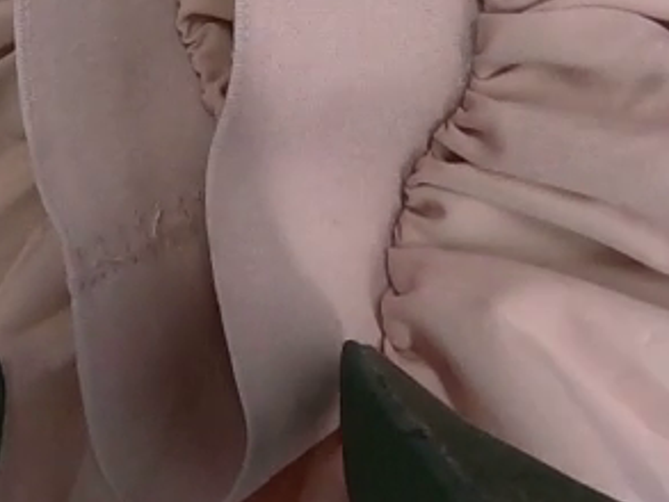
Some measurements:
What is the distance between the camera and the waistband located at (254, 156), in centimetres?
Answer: approximately 12.6 centimetres
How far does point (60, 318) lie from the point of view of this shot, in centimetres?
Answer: approximately 15.0 centimetres
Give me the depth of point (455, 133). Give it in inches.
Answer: approximately 5.7 inches
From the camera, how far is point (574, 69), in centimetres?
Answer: approximately 14.0 centimetres
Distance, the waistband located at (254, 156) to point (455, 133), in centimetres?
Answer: approximately 3.6 centimetres
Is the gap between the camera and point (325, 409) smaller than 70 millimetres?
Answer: no
